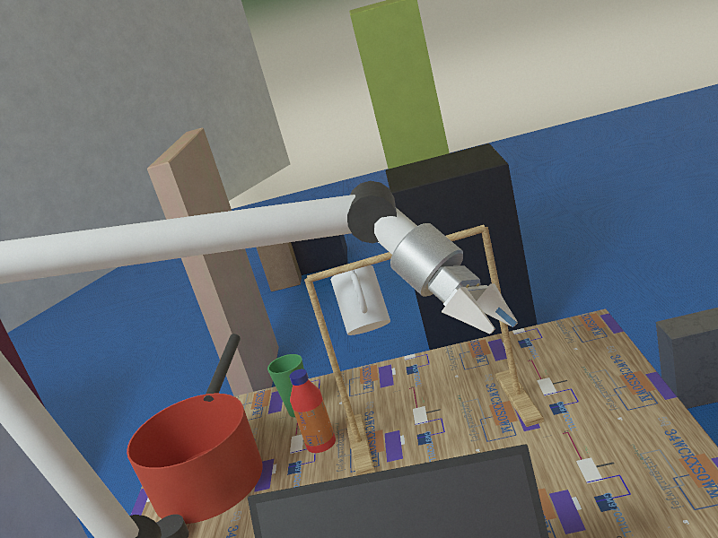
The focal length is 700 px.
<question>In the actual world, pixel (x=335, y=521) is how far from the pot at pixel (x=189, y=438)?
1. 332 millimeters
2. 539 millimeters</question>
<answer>2.</answer>
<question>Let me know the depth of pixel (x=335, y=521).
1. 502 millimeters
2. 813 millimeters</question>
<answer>2.</answer>
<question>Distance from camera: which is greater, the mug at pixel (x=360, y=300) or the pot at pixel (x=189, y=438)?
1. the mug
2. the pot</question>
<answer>2.</answer>
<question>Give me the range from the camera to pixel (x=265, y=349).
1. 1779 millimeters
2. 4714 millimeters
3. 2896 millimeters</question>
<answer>3.</answer>
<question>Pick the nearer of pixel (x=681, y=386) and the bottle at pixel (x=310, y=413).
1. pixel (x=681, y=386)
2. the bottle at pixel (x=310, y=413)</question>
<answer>2.</answer>
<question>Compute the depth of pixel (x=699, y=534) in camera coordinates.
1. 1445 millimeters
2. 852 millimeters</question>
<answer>2.</answer>
